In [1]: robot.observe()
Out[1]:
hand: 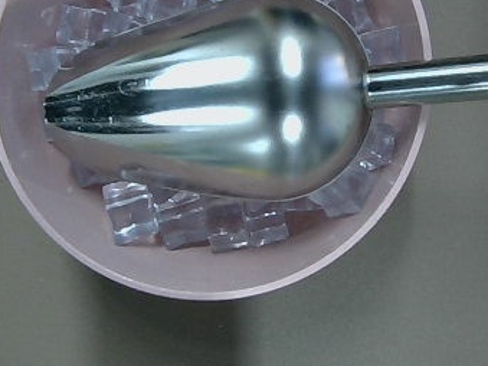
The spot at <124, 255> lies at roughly 0.32m from the camera.
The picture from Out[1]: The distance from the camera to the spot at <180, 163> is 0.30m.
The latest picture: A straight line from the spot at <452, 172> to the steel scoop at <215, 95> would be 0.16m long.
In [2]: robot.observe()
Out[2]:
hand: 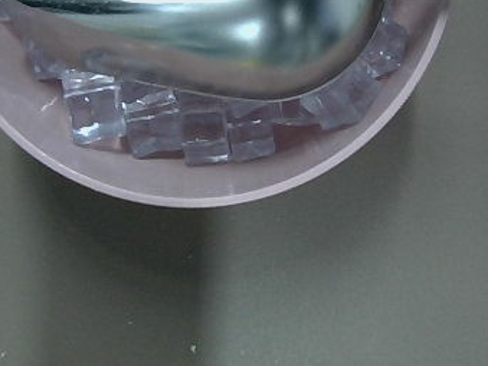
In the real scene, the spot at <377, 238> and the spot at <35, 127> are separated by 0.18m, point to point.
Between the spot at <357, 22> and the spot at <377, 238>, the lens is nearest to the spot at <357, 22>.
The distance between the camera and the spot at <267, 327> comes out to 0.35m.
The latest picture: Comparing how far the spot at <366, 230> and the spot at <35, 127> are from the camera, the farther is the spot at <366, 230>.
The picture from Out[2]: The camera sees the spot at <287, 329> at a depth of 0.35m.
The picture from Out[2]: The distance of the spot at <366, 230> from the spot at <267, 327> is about 0.07m.
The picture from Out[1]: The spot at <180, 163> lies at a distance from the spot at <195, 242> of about 0.06m.
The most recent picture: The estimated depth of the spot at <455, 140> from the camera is 0.34m.
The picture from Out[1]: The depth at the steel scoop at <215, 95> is 0.28m.
